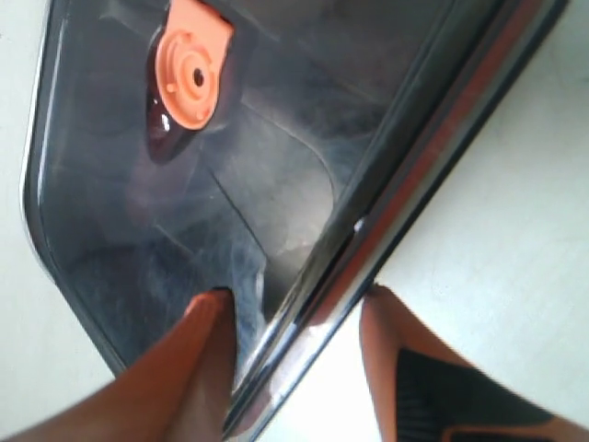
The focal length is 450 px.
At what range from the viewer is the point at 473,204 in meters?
0.172

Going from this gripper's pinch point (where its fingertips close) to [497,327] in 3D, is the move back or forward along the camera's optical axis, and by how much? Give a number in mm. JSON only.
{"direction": "forward", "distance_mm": 57}

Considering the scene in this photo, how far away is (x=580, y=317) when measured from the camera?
0.161m

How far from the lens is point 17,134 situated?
1.074ft

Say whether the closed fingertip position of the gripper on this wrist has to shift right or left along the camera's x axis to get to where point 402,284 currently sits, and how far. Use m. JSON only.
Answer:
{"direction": "right", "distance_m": 0.045}

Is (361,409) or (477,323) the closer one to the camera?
(477,323)

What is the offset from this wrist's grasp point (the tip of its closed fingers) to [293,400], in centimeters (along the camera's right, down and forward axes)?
(-0.2, 7.3, 11.9)

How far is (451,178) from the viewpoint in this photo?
174 millimetres

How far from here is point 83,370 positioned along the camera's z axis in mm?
344

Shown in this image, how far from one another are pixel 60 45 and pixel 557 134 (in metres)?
0.198

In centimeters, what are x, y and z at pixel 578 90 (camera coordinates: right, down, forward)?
(9.2, -3.5, 14.8)

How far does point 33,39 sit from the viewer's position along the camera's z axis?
0.295 meters

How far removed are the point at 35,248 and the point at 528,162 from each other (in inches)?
8.52

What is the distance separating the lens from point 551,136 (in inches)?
6.08

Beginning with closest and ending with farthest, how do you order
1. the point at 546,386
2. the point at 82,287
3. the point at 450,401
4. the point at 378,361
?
the point at 450,401 → the point at 378,361 → the point at 546,386 → the point at 82,287

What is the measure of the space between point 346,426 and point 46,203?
0.182m

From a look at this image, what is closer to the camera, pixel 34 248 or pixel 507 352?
pixel 507 352

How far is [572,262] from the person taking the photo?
159mm

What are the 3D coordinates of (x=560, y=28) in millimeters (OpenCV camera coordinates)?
(86, -55, 147)

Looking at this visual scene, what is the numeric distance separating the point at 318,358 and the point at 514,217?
0.115 meters

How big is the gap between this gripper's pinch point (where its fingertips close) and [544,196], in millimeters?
100

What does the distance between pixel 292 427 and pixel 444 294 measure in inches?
4.65

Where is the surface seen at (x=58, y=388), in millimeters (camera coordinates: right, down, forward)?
(-190, 152, 370)

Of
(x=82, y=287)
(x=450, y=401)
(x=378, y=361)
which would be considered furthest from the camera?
(x=82, y=287)

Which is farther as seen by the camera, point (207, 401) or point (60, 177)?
point (60, 177)

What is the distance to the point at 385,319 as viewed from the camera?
97 millimetres
